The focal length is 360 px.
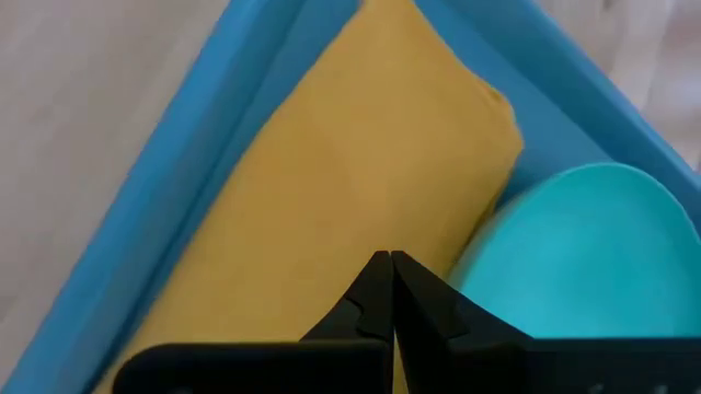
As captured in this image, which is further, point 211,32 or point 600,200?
point 600,200

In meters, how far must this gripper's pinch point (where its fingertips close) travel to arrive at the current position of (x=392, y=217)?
0.055

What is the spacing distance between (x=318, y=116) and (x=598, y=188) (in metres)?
0.171

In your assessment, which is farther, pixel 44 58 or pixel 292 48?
pixel 292 48

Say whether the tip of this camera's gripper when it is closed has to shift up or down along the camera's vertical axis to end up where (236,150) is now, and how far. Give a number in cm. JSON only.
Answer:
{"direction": "up", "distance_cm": 3.9}

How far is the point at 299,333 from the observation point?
147 mm

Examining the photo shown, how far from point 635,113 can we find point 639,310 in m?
0.135

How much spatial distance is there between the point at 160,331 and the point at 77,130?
0.076m

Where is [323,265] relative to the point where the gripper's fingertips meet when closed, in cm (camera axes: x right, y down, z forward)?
(-2.3, 0.9, 4.2)

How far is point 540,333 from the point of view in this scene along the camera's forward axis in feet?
0.679

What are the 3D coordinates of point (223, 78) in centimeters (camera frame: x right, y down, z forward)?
(-4.5, -4.3, 12.3)

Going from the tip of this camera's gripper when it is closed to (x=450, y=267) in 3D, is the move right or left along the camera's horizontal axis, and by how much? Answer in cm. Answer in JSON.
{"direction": "right", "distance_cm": 3.8}

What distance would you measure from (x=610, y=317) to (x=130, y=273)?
27.8cm

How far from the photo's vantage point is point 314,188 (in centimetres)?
14.9

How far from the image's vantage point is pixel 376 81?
16.1 centimetres

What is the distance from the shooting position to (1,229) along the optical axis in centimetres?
11.2

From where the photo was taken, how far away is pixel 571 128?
235 millimetres

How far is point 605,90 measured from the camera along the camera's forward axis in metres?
0.216

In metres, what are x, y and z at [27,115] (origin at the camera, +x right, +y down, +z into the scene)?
(-0.107, -0.028, 0.115)

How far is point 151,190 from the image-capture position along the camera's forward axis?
113 mm

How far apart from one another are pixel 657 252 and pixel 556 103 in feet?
0.407

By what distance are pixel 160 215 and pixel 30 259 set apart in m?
0.043

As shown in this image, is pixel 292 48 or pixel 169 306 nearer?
pixel 169 306

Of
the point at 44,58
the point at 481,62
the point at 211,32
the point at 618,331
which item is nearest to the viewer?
the point at 44,58

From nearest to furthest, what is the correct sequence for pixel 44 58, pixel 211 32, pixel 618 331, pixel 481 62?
pixel 44 58, pixel 211 32, pixel 481 62, pixel 618 331

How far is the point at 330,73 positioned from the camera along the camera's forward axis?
0.152m

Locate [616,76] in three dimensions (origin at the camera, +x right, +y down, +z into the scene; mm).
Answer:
(194, -92, 259)
